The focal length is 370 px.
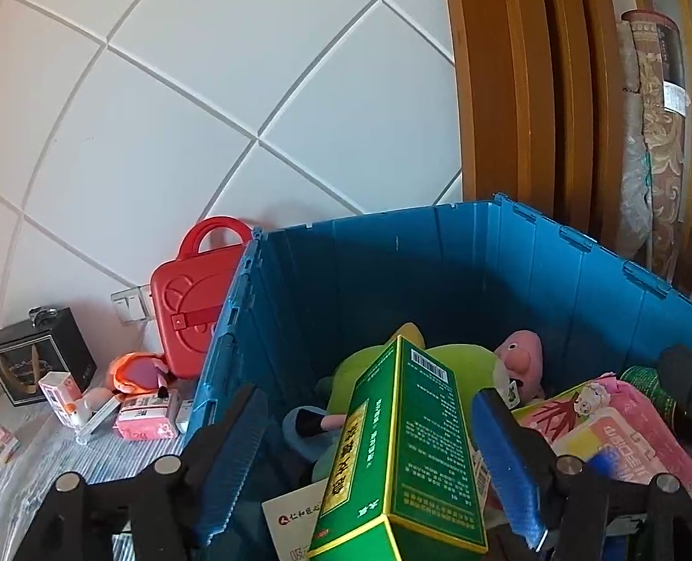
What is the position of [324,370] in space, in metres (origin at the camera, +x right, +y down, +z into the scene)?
(-0.038, 0.157, 0.634)

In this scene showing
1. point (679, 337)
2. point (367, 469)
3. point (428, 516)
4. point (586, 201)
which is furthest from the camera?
point (586, 201)

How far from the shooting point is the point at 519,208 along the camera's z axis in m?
0.498

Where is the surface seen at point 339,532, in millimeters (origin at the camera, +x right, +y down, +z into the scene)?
(-4, 106, 129)

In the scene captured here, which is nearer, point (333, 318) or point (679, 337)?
point (679, 337)

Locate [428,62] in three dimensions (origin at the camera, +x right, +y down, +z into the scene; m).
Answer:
(0.180, -0.500, 0.718)

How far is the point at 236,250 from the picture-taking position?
0.654m

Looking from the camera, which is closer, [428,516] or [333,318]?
[428,516]

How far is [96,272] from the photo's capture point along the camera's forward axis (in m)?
0.711

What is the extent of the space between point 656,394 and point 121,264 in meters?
0.921

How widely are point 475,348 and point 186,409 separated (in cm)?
50.8

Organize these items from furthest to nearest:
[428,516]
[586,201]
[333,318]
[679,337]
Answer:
[586,201] > [333,318] > [679,337] > [428,516]

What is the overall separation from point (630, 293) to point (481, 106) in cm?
53.8

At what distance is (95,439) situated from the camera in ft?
1.814

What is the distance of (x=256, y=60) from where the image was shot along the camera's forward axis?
0.642 metres

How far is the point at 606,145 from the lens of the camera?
2.407 ft

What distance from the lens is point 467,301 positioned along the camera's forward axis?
62.8 centimetres

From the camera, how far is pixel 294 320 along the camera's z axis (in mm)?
579

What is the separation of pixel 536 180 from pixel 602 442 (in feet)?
2.229

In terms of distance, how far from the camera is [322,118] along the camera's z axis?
72.3 centimetres

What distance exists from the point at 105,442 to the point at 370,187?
0.774 metres

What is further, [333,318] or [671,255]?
[671,255]

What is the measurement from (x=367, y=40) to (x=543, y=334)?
67.3 cm
